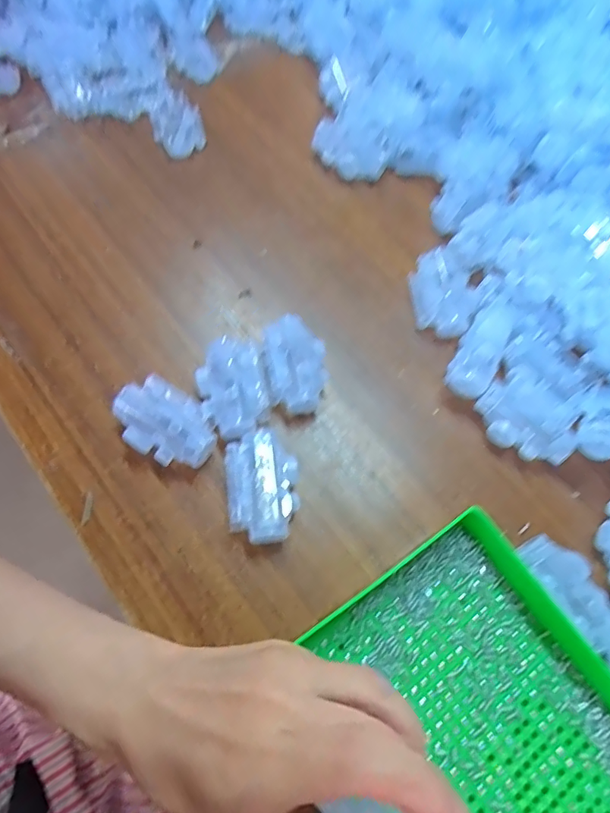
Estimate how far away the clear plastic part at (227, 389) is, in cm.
34.4
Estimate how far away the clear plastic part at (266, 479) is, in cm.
31.9
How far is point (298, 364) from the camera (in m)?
0.34
